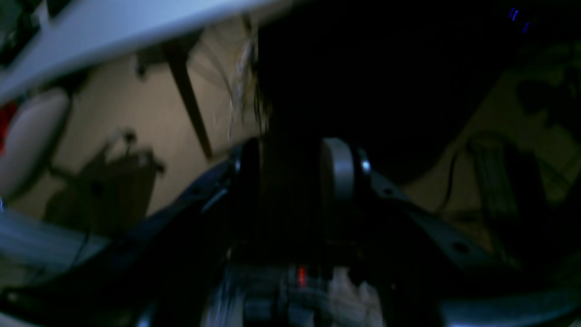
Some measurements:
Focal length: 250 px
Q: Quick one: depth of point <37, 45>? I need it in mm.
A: about 406 millimeters
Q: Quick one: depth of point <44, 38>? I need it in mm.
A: about 403 millimeters
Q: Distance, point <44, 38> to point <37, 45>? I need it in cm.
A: about 1.8 centimeters
